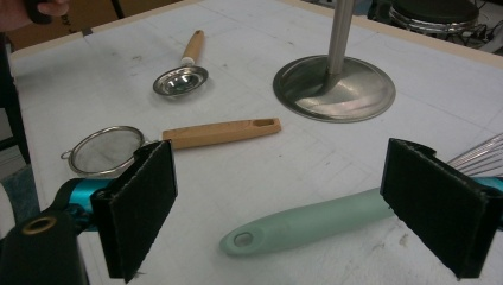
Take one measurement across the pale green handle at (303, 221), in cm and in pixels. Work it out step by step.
Actual size ≈ 2.4 cm
Opposite edges: (300, 206), (309, 241)
Size in the image = √((309 - 300)² + (241 - 206)²) = 36 px
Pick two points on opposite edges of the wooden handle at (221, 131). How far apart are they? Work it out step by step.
Actual size ≈ 2.0 cm
Opposite edges: (220, 122), (223, 142)
Size in the image = √((223 - 220)² + (142 - 122)²) = 20 px
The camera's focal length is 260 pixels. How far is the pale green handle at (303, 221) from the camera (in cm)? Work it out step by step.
Distance from the camera = focal length × actual size / size in the image = 260 × 2.4 / 36 = 17.3 cm
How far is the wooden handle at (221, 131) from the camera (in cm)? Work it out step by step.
Distance from the camera = focal length × actual size / size in the image = 260 × 2.0 / 20 = 26.0 cm
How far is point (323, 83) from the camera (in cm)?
31.5
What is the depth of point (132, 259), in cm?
6.6
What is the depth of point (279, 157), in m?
0.245
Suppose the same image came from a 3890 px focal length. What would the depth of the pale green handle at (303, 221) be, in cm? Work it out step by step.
Distance from the camera = focal length × actual size / size in the image = 3890 × 2.4 / 36 = 259.3 cm
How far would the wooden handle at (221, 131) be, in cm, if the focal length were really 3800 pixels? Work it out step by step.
Distance from the camera = focal length × actual size / size in the image = 3800 × 2.0 / 20 = 380.0 cm
